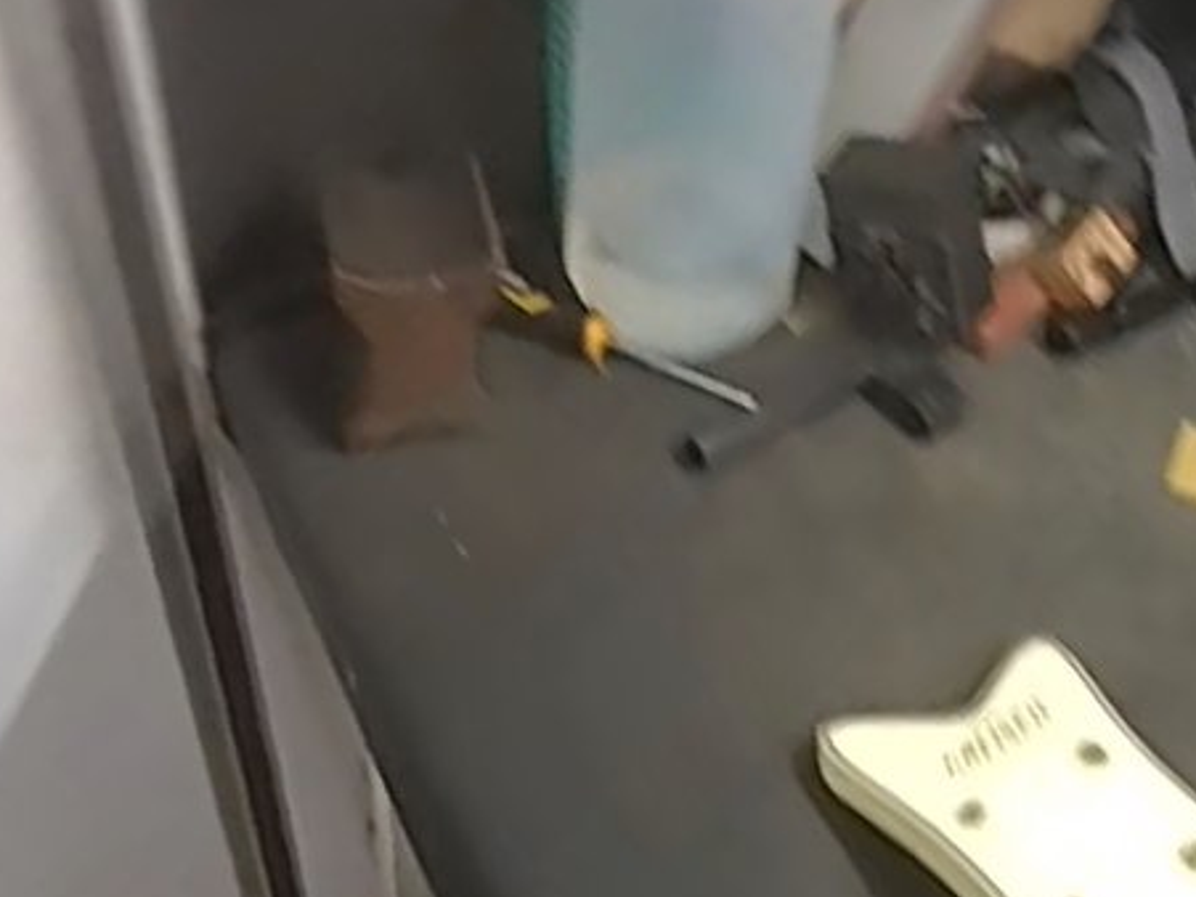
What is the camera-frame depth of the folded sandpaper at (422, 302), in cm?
57.3
